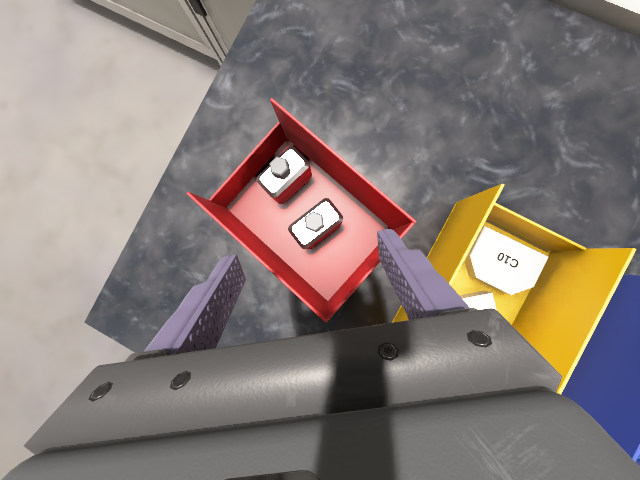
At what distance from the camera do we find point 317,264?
0.313 metres

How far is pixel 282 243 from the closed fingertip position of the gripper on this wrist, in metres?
0.170

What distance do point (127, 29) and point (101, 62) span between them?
223mm

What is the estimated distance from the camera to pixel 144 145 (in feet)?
4.051

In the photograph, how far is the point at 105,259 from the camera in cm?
121.7

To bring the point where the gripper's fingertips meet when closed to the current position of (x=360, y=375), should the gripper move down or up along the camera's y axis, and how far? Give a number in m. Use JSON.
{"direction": "down", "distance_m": 0.019}

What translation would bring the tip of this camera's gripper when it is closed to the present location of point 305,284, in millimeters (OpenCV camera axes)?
(-11, 44, 139)

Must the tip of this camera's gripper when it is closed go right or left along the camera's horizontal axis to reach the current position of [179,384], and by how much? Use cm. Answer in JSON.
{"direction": "left", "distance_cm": 2.6}

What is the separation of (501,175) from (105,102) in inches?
70.07

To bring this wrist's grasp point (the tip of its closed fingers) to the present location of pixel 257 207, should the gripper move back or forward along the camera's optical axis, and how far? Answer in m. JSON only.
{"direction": "forward", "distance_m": 0.169}

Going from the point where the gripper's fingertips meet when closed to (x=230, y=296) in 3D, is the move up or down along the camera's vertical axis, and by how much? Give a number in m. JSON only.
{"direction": "down", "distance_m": 0.021}

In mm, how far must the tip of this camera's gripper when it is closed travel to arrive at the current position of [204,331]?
71

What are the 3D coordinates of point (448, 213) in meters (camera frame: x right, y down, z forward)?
(0.166, -0.034, 0.309)

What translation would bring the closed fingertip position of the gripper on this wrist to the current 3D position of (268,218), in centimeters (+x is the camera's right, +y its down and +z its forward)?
(-6.2, -3.9, 16.7)

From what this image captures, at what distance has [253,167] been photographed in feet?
1.001

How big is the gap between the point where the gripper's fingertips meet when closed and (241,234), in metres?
0.133

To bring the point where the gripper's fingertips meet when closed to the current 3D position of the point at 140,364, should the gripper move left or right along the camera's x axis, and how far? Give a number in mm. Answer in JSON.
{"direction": "left", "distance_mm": 42}

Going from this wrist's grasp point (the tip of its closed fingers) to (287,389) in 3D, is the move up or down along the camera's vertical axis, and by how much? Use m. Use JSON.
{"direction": "down", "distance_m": 0.022}

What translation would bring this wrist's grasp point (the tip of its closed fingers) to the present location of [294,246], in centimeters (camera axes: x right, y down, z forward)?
(-2.6, -0.2, 16.3)

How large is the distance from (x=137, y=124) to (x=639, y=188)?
172.8 centimetres
